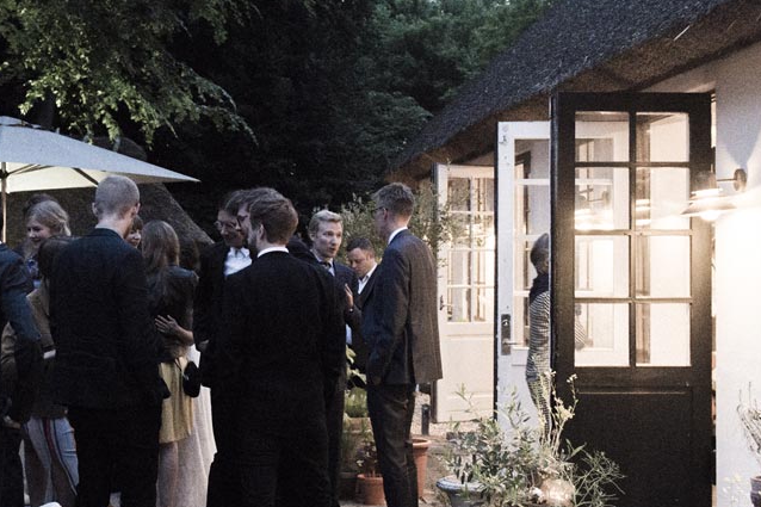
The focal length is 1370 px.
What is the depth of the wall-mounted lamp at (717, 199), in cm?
697.7
